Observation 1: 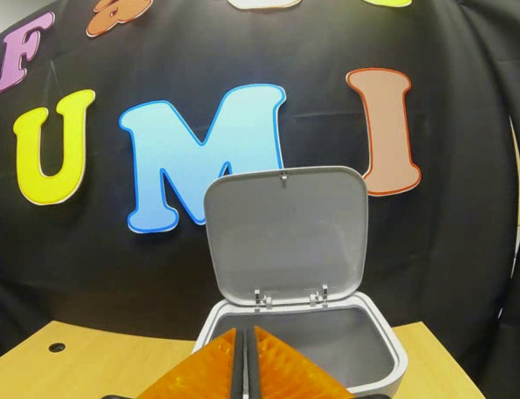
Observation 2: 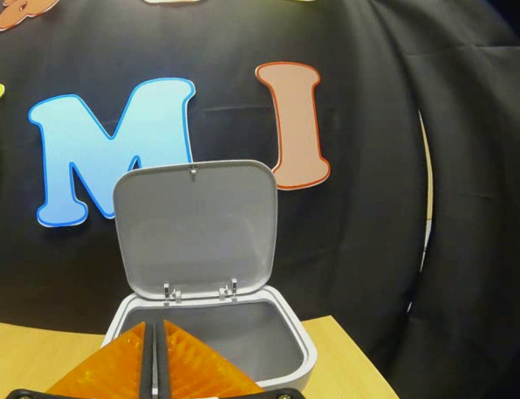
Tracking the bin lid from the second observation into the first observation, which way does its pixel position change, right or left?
right
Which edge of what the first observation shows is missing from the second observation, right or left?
left
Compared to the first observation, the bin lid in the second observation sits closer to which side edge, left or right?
left
